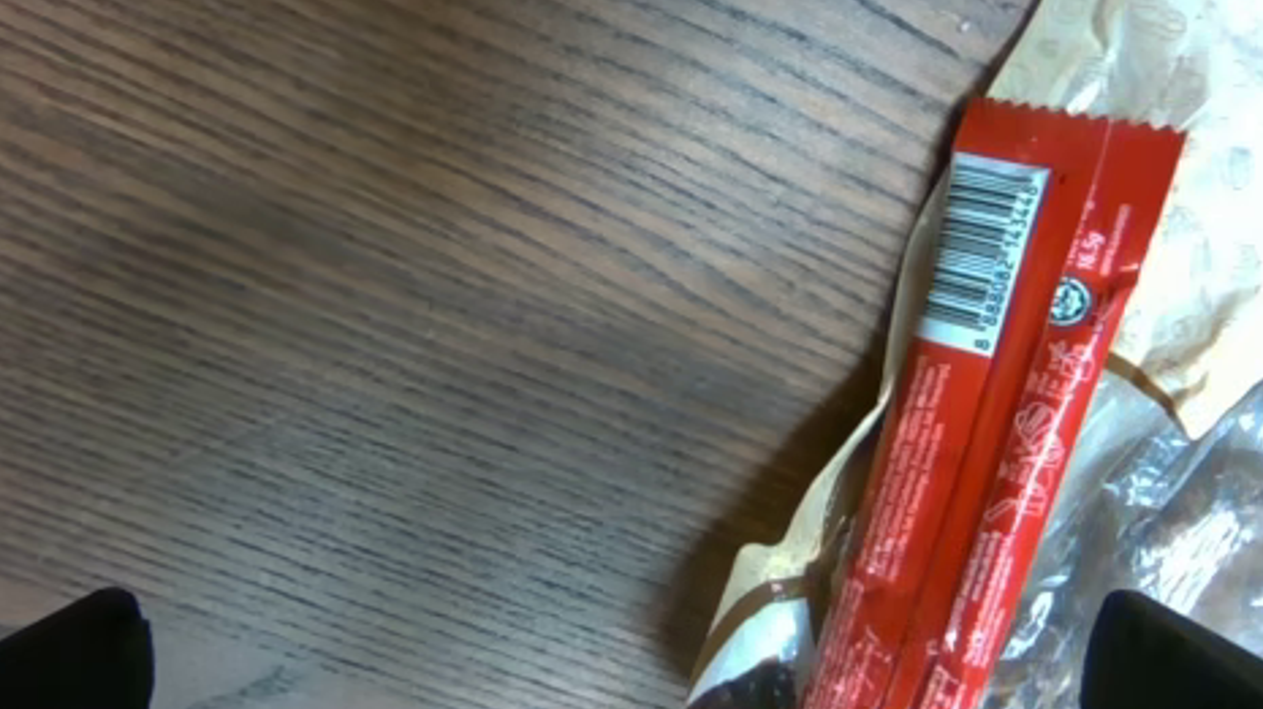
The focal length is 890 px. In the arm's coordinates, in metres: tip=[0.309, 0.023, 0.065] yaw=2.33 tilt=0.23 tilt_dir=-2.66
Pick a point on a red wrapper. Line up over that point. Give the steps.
Red wrapper: pixel (1057, 180)
Going straight down, the gripper lands at: (576, 414)
Offset right in the picture ~ 0.079 m
Offset up in the picture ~ 0.045 m
Picture right, in the arm's axes = (cos(yaw), sin(yaw)) = (cos(2.33), sin(2.33)) = (-0.688, 0.725)
Picture up, in the arm's axes = (-sin(yaw), cos(yaw)) = (-0.725, -0.688)
Move = offset right * picture right + offset up * picture up = 0.079 * (-0.688, 0.725) + 0.045 * (-0.725, -0.688) = (-0.087, 0.026) m
New position = tip + move = (0.309, 0.023) + (-0.087, 0.026) = (0.222, 0.049) m
Distance to move = sqrt((-0.087)**2 + 0.026**2) = 0.091 m
Lined up before moving (within 0.02 m)? 0.091 >= 0.02, so no
